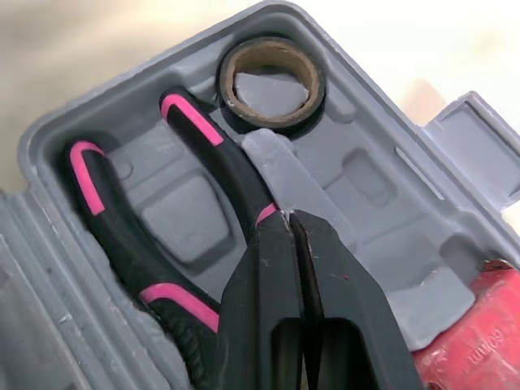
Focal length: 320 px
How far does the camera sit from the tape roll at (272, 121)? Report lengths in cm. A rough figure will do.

about 12 cm

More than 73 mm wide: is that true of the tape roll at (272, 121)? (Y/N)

N

